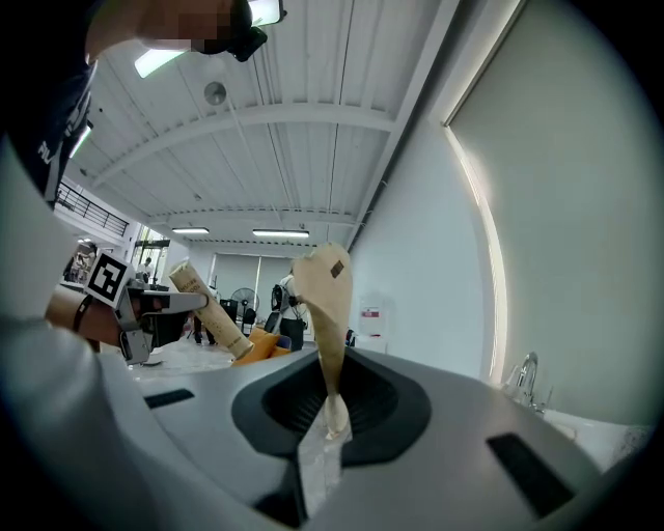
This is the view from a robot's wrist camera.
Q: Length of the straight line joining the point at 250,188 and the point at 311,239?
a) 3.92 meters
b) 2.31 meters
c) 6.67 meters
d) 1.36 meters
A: b) 2.31 meters
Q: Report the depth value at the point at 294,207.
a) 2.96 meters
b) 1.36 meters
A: a) 2.96 meters
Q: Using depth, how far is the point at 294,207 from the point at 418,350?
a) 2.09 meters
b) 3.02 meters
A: b) 3.02 meters
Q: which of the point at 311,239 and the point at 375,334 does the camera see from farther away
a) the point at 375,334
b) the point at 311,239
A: b) the point at 311,239
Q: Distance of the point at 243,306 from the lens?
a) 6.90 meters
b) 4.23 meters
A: b) 4.23 meters
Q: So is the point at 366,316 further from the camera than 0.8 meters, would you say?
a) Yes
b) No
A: a) Yes
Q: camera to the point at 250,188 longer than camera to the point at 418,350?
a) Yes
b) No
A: a) Yes
